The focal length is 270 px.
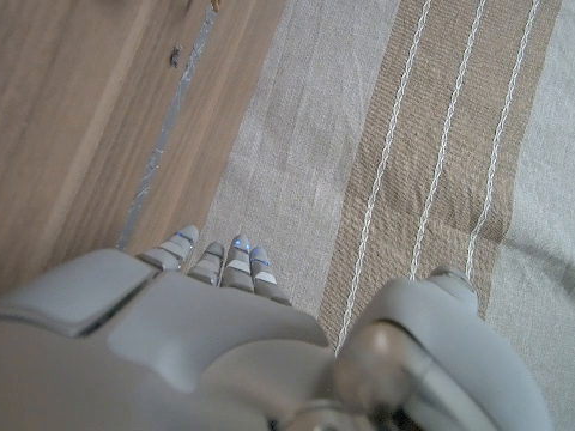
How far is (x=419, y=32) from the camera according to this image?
55.9 centimetres

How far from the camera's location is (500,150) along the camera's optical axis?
55.0 centimetres

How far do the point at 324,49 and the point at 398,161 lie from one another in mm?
251

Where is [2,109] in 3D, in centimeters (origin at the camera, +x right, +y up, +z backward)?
(-11.1, 3.8, -10.3)

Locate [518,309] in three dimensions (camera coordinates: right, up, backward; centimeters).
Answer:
(45.2, -17.1, -52.8)

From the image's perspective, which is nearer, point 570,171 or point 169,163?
point 169,163

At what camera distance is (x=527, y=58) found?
57.2 cm

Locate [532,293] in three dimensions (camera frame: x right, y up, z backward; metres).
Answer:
(0.483, -0.144, -0.534)

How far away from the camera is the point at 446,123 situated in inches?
21.38

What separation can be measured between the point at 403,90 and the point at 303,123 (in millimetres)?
210

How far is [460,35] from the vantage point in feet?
1.855

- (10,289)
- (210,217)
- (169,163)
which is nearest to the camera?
(10,289)

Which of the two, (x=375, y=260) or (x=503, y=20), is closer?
(x=375, y=260)

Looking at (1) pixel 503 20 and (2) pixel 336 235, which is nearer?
(2) pixel 336 235

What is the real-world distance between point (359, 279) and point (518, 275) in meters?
0.320

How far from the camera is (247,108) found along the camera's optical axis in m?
0.513

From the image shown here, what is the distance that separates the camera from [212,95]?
0.322 meters

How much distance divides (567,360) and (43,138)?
32.76 inches

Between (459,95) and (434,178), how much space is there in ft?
0.563

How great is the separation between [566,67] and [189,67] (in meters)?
0.763

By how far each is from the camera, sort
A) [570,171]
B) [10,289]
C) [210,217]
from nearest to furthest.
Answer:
[10,289], [210,217], [570,171]

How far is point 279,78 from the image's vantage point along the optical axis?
0.527 meters

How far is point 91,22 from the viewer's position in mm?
130
